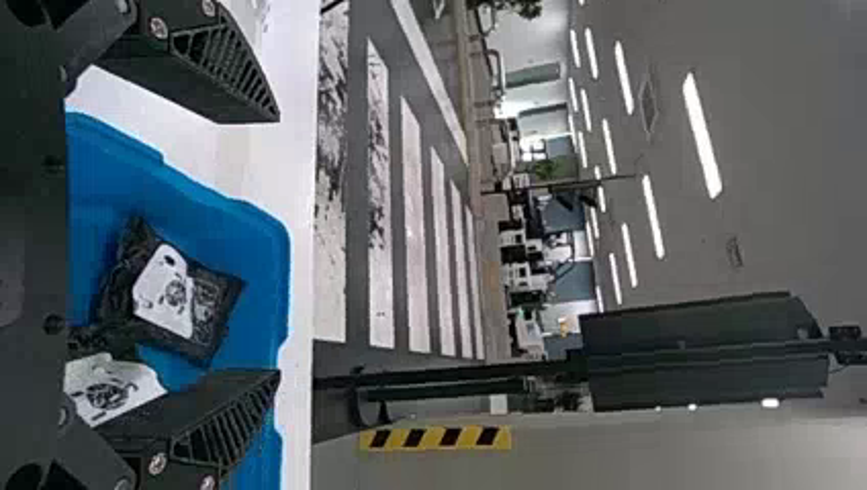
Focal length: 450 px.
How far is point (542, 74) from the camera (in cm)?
815.6
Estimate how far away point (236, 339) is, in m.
0.425
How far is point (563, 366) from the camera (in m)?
1.480
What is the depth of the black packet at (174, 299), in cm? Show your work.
Actual size ≈ 11.0 cm
Endpoints: (108, 274), (227, 320)
Apparent size = √((227 − 108)² + (320 − 274)²) = 128 px
Depth = focal length × actual size ÷ apparent size = 450 × 11.0 ÷ 128 = 38.7 cm
